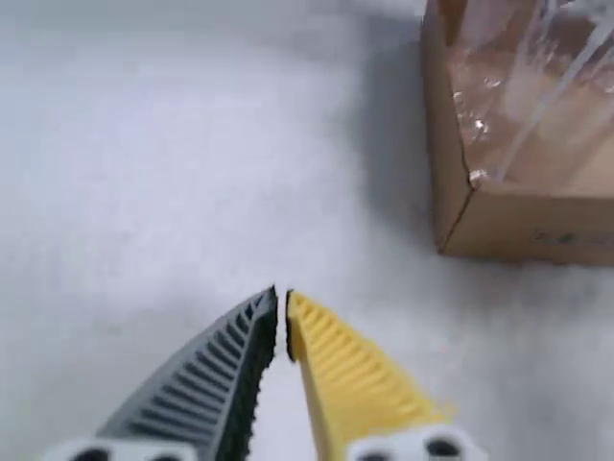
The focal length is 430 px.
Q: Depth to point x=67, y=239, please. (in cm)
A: I'd say 20.3 cm.
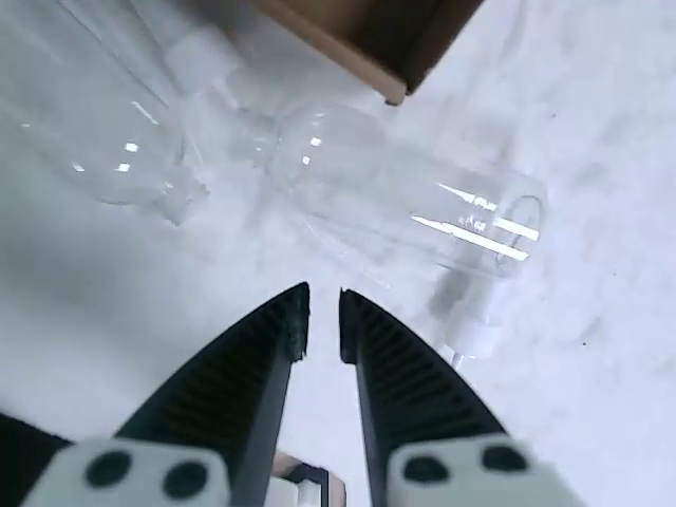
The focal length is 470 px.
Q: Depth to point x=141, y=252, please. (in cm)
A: I'd say 20.8 cm.
